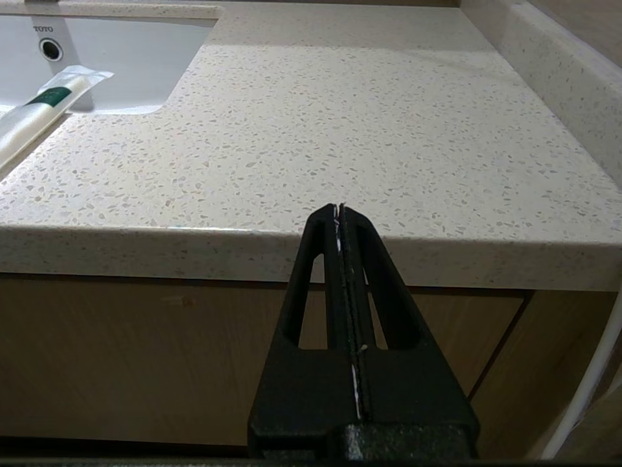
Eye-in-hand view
camera to the spot at (540,26) distance pls
Answer in inches.
~14.2 in.
camera to the spot at (339,197) distance pls
Answer in inches.
~9.6 in.
camera to the spot at (395,55) distance pls
Answer in inches.
~16.5 in.
camera to the spot at (8,148) distance pls
Answer in inches.
~10.6 in.
